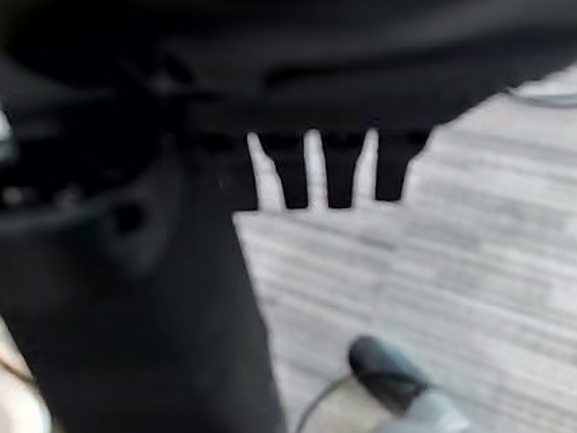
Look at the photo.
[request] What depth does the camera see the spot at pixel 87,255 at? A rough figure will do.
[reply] 7 centimeters
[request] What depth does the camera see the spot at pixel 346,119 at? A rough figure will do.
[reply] 7 centimeters
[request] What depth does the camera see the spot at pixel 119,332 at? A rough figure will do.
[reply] 7 centimeters
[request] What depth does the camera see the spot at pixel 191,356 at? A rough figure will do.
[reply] 8 centimeters
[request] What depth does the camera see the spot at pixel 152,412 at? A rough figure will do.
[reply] 8 centimeters
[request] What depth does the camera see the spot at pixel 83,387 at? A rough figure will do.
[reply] 8 centimeters
